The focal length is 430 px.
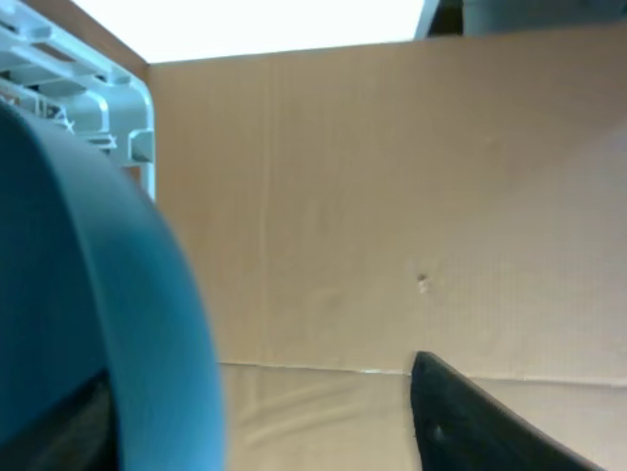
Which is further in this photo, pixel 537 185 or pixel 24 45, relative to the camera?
pixel 537 185

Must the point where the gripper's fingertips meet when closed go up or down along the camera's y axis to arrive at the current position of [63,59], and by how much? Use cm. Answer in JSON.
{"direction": "up", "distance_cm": 16.0}

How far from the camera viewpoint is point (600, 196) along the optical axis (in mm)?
503

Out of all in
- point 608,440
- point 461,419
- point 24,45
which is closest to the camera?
point 461,419

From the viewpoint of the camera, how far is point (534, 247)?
509mm

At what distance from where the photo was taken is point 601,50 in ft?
1.67

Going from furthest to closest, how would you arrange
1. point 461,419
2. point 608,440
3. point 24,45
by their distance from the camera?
point 608,440
point 24,45
point 461,419

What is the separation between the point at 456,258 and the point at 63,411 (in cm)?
49.8

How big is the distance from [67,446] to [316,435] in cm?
52.3

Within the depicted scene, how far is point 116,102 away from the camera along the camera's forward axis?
1.181 feet

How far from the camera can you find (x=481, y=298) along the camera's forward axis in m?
0.51

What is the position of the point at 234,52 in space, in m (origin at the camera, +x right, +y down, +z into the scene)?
(-0.104, -0.239, 0.546)

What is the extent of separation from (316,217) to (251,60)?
22.5cm

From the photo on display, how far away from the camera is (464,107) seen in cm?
52.0

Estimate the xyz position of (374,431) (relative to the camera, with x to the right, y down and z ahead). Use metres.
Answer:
(0.073, 0.239, 0.527)

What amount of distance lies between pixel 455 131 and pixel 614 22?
0.21 m

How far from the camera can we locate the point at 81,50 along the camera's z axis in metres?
0.28

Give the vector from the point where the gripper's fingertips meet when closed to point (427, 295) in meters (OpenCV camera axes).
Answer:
(0.144, 0.036, 0.426)

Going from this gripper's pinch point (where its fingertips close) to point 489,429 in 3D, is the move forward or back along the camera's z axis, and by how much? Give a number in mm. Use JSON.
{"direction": "back", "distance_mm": 30}

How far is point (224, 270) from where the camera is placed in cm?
54.9

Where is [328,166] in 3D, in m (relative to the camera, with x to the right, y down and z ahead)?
(0.018, -0.086, 0.537)

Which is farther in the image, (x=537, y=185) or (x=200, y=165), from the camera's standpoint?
(x=200, y=165)

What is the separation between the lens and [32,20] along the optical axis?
0.24 metres

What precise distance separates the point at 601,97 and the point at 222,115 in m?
0.45

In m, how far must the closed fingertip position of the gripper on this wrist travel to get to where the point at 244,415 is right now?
0.50

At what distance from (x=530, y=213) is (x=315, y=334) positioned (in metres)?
0.29

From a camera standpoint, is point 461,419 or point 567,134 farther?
point 567,134
